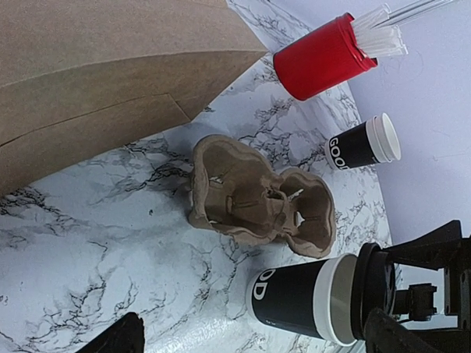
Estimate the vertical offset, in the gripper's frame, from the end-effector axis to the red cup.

Approximately 12.4 cm up.

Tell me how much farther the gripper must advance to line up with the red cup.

About 35.7 cm, forward only.

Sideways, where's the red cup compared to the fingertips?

For the red cup: 11.0 cm to the right.

